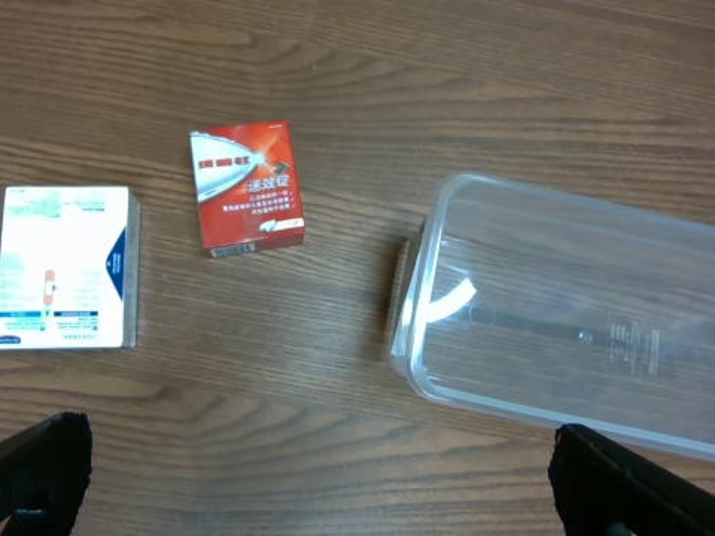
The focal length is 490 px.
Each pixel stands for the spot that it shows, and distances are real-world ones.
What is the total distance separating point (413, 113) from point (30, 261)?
0.30 m

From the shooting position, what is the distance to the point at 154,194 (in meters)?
0.35

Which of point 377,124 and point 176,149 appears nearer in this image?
point 176,149

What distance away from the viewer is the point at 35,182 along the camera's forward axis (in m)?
0.34

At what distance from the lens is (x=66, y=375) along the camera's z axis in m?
0.32

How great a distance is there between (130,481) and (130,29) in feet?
1.12

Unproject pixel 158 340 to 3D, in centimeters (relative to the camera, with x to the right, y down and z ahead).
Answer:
(-14.1, 5.1, 33.2)

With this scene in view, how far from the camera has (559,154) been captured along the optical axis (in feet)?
1.35

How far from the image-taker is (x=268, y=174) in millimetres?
336

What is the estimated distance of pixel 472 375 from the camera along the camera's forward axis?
1.199 ft

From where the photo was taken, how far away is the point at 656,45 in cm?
44.8

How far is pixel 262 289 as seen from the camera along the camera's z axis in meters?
0.35

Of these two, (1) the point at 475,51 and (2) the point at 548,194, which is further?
(1) the point at 475,51

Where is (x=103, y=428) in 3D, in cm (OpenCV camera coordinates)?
(-17.4, 11.0, 31.6)

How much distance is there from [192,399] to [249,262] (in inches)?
4.13

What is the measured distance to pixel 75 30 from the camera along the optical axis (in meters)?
0.36

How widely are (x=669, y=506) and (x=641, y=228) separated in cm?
28.2

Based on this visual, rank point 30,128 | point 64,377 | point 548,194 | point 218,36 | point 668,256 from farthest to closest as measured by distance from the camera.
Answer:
point 668,256, point 218,36, point 30,128, point 64,377, point 548,194

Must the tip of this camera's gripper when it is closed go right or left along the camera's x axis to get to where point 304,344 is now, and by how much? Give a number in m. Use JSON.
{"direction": "left", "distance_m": 0.030}

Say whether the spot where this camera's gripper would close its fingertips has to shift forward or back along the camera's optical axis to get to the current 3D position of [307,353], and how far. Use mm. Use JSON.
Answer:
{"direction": "forward", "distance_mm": 253}

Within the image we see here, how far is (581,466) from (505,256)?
311 millimetres

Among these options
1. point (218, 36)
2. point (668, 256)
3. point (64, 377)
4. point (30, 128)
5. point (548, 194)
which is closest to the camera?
point (548, 194)

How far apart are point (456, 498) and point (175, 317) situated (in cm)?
23.8

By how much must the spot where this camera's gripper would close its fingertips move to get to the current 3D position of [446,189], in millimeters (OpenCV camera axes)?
(58, -79, 186)

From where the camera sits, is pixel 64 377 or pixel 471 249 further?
pixel 471 249

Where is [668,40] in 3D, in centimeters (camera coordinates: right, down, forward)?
(27.5, -20.2, 45.1)

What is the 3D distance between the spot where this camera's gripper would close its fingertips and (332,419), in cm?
25.9
